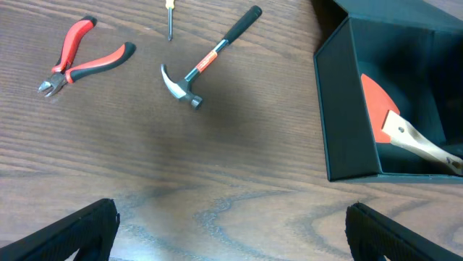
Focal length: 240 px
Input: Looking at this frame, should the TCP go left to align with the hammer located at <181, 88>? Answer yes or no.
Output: Yes
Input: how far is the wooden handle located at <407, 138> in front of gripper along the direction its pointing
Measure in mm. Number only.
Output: 200
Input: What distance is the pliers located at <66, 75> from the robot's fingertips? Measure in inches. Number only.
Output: 10.2
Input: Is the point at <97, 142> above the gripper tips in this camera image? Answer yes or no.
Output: Yes
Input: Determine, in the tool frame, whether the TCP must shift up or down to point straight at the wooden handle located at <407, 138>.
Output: down
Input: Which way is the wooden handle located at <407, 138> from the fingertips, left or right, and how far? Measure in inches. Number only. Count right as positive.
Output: 9.0
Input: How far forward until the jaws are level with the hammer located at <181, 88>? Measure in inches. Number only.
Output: 7.7
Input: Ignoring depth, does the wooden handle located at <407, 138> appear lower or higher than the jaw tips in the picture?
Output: Higher
